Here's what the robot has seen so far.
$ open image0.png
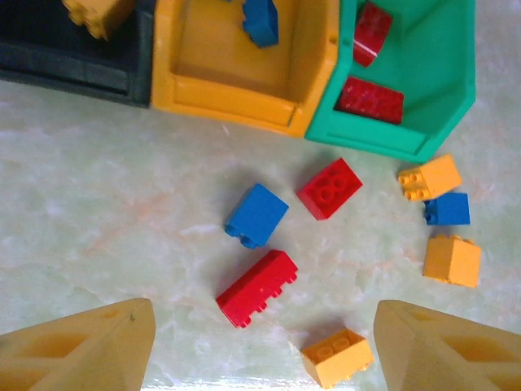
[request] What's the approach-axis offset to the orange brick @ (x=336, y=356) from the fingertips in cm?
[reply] 8.7 cm.
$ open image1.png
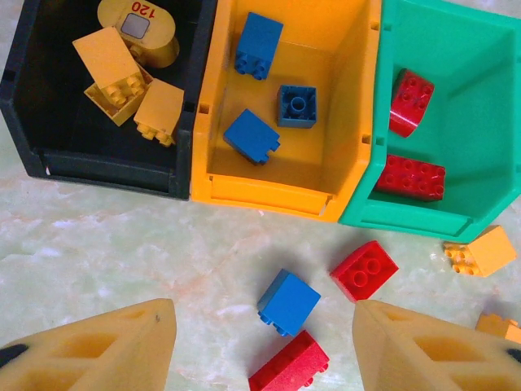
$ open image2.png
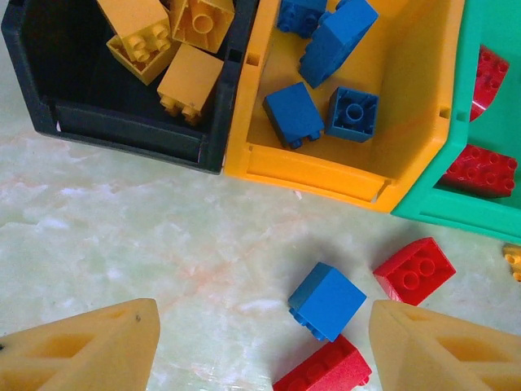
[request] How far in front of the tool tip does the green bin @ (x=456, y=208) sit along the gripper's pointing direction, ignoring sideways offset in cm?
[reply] 11.9 cm.
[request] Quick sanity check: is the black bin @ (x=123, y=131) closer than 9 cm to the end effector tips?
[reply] Nope.
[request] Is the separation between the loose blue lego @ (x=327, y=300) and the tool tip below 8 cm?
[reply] Nope.
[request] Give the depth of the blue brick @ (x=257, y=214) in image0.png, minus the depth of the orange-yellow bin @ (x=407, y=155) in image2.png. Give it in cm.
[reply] 4.4 cm.
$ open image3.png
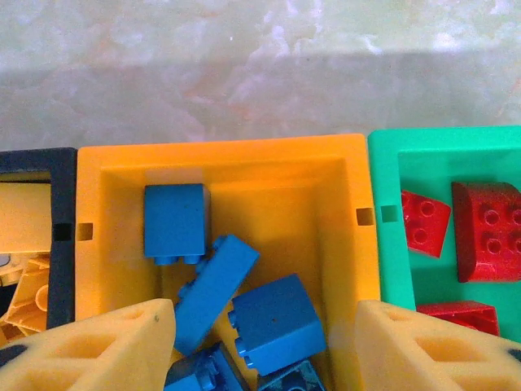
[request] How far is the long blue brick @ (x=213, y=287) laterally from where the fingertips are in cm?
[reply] Left 2.7 cm.
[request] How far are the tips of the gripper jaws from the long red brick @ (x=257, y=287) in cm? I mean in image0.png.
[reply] 14.7 cm.
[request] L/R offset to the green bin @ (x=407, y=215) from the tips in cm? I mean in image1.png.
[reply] Right 11.5 cm.
